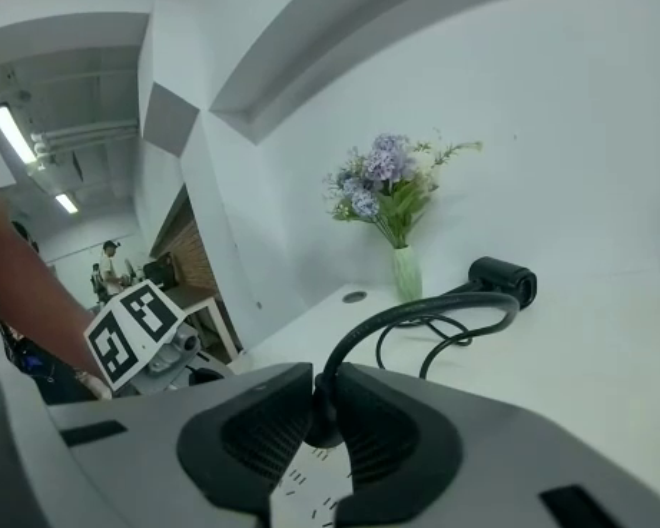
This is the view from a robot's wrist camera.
please estimate depth for the spot at <321, 417>
Tell me briefly.
105 mm from the camera.
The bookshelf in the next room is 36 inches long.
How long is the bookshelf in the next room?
The bookshelf in the next room is 36 inches long.
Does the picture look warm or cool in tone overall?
Cool, slightly greenish
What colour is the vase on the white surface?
The vase is pale green.
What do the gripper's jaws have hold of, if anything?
A black cable
Quick one: depth of point <360, 415>? Tell me briefly.
Somewhere near 87 mm.
